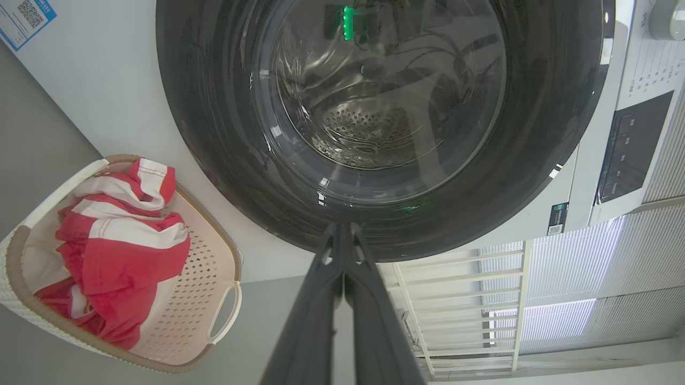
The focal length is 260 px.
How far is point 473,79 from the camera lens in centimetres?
30.6

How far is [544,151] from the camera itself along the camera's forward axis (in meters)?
0.301

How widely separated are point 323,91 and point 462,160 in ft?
0.685

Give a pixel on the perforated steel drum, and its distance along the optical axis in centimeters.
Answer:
(369, 126), 37.9 centimeters

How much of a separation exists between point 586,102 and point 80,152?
26.93 inches

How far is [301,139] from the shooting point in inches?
15.46

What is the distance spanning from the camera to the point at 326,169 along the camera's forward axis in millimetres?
410

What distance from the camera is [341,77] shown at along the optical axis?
350 millimetres

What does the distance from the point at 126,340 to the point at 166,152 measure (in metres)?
0.276

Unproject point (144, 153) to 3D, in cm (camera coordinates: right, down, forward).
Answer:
(-30.6, -4.8, 40.2)

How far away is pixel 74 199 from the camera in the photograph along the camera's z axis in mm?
304

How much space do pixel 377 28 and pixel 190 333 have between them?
1.691 ft

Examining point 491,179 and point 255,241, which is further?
point 255,241

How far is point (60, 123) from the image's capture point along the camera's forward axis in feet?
1.266

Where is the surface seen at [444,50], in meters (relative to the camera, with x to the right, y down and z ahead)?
(0.120, -0.157, 0.305)

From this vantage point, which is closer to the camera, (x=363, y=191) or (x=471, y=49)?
(x=471, y=49)

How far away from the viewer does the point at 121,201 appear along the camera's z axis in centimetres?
33.0
